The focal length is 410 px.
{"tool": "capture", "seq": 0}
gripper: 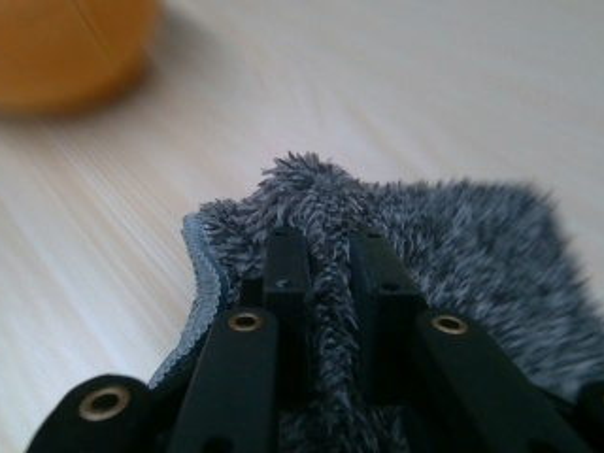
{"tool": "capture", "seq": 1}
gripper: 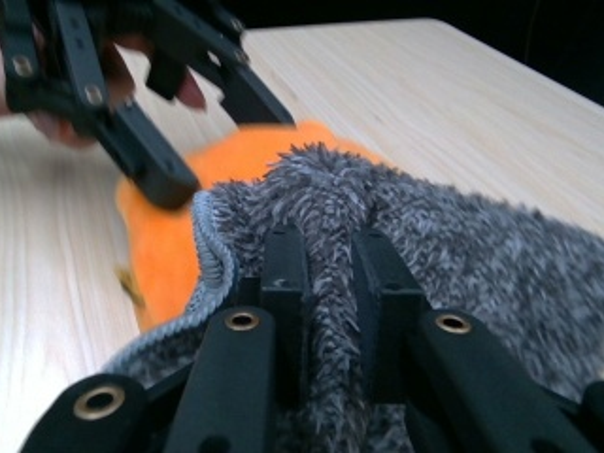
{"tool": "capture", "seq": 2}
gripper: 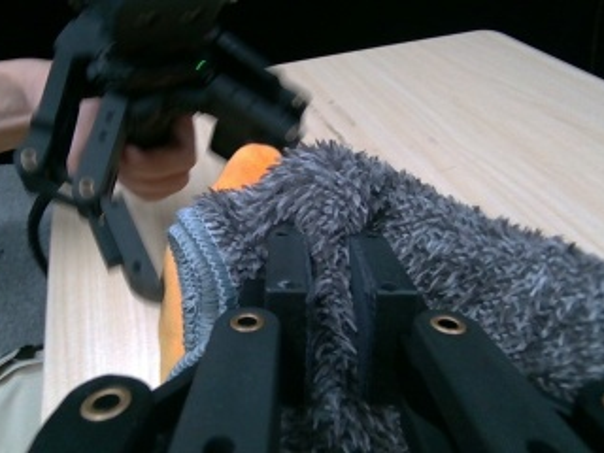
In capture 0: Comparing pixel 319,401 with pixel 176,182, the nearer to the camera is pixel 319,401.
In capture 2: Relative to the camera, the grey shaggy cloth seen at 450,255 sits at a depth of 10.0 centimetres.
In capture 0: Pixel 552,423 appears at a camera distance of 4.9 centimetres.
